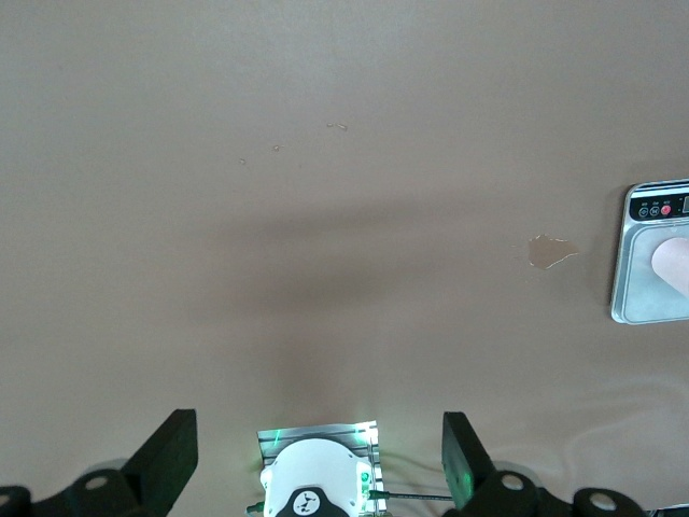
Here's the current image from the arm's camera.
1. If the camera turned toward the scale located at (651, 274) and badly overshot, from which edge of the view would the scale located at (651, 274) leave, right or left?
Left
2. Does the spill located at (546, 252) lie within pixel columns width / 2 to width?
Yes
